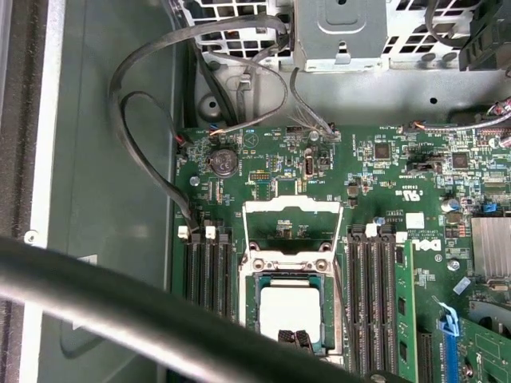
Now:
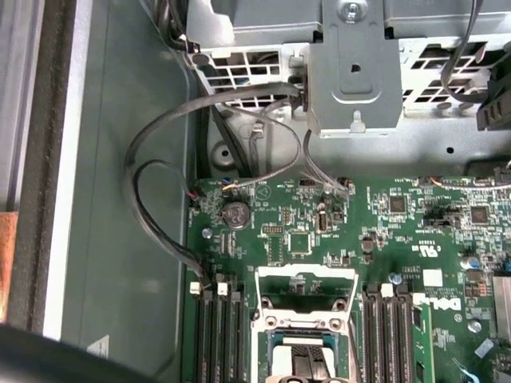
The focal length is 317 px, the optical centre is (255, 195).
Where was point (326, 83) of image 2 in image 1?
[312, 14]
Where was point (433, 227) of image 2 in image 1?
[416, 171]
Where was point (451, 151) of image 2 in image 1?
[434, 101]
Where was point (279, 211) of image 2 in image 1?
[266, 159]
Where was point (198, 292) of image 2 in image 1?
[186, 236]
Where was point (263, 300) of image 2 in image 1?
[250, 244]
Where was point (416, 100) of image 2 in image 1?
[401, 51]
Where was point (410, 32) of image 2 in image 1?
out of view
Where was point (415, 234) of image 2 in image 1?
[399, 179]
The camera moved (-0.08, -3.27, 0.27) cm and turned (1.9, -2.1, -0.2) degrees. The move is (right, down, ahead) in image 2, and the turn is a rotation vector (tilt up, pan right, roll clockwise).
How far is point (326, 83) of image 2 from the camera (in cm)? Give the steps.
In image 1: (312, 14)
Lens distortion: small
Corrected for the turn = (312, 14) rotated by (-1.9, 2.1, 0.2) degrees = (324, 27)
Parallax in y = 27 - 83 = -56 px
Pixels from centre = 27 - 195 = -168 px
Depth = (focal length * move down - pixels from centre * move ahead) / parallax = (317 * (-3.27) - (-168) * 0.27) / (-56) = (-1036.59 - (-45.36)) / (-56) = -991.23 / (-56) = 17.7 cm
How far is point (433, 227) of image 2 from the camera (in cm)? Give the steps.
In image 1: (416, 171)
Lens distortion: small
Corrected for the turn = (416, 171) rotated by (-1.9, 2.1, 0.2) degrees = (431, 182)
Parallax in y = 182 - 227 = -45 px
Pixels from centre = 182 - 195 = -13 px
Depth = (focal length * move down - pixels from centre * move ahead) / parallax = (317 * (-3.27) - (-13) * 0.27) / (-45) = (-1036.59 - (-3.51)) / (-45) = -1033.08 / (-45) = 23.0 cm
